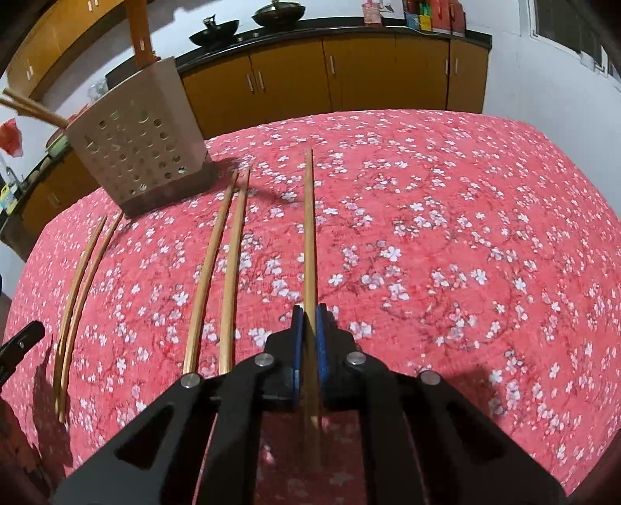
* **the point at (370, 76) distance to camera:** 41.6in
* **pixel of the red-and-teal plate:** Red-and-teal plate not found
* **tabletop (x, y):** (466, 233)
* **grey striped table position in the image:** Not in frame
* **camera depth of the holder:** 7.0in
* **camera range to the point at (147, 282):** 6.5in
